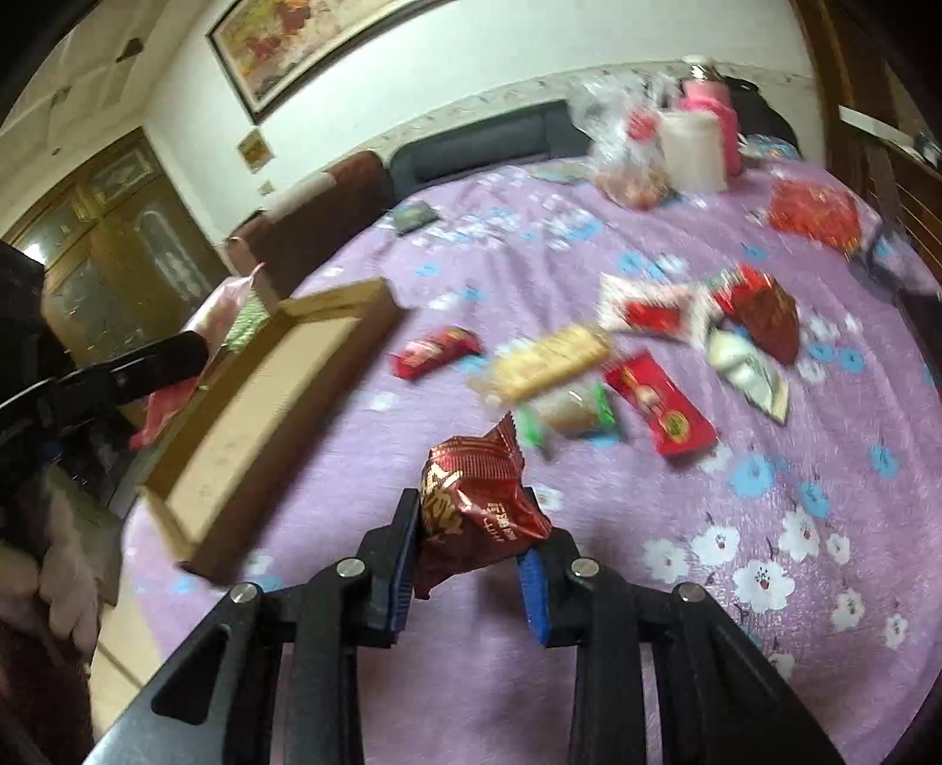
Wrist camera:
To push the small red packet @ <435, 350> away from the white-and-red packet @ <654, 309>, should I put my hand on the left or right side of the small red packet @ <435, 350>, as seen from the camera?
A: right
B: left
A
Going by the picture, should the gold seal be shifted left or right to make it more off-centre?
A: left
B: right
B
If you cut out the white-and-red packet @ <654, 309> and the small red packet @ <435, 350> and pasted them in a row keeping their left-to-right order, which would be leftmost, the small red packet @ <435, 350> or the white-and-red packet @ <654, 309>?
A: the small red packet
B: the white-and-red packet
A
Would the gold seal need a longer hook than the small red packet @ <435, 350> to pull it in to the camera?
A: no
B: yes
A
Which side border of the image, left or right, has less space between it and the gold seal?
A: right
B: left
A
